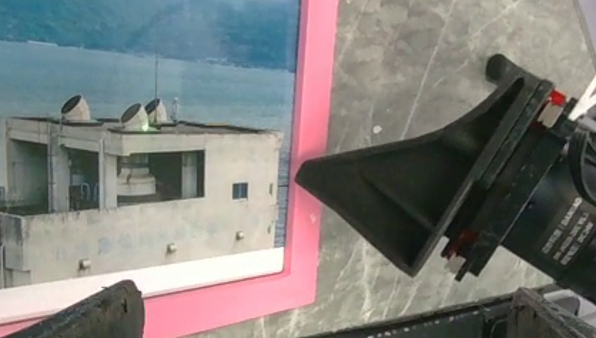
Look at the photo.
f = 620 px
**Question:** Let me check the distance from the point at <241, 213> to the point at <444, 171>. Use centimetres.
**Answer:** 10.8 cm.

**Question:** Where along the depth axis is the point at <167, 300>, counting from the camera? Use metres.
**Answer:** 0.297 m.

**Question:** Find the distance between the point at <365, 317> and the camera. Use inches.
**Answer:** 16.5 in.

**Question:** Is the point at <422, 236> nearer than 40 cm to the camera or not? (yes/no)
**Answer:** Yes.

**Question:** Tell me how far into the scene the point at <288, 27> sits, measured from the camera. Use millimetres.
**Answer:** 326 mm.

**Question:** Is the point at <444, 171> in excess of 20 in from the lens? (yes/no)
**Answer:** No.

